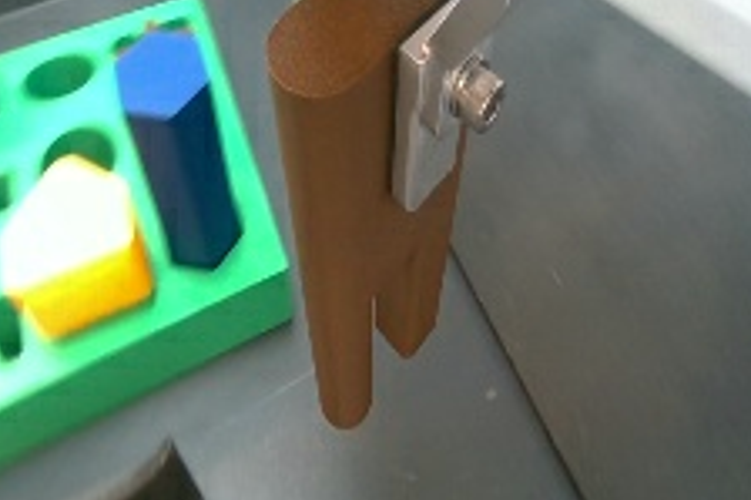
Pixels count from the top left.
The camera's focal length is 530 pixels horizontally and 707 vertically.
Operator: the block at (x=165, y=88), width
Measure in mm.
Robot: 40 mm
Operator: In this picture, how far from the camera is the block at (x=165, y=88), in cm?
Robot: 25.4 cm
